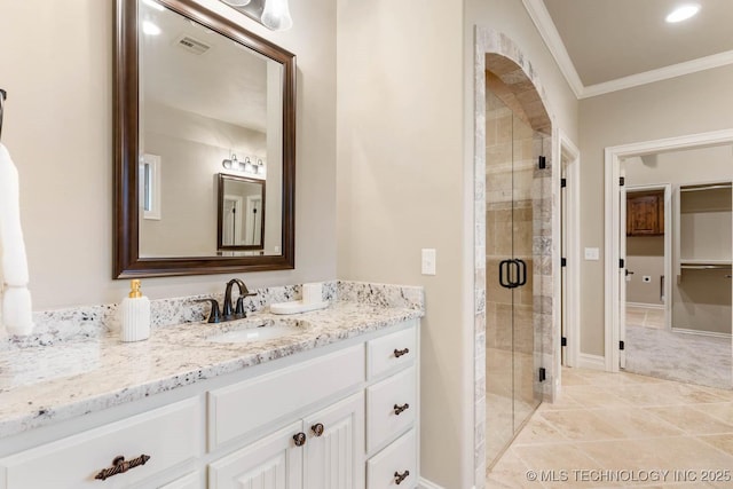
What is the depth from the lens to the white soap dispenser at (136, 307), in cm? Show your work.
Edges: (135, 279), (134, 341)
Physical span across the view ≈ 19.8 cm
Apparent span = √((135 − 134)² + (341 − 279)²) = 62 px
Focal length ≈ 360 px
Distance = focal length × physical span / apparent span = 360 × 19.8 / 62 = 115.0 cm
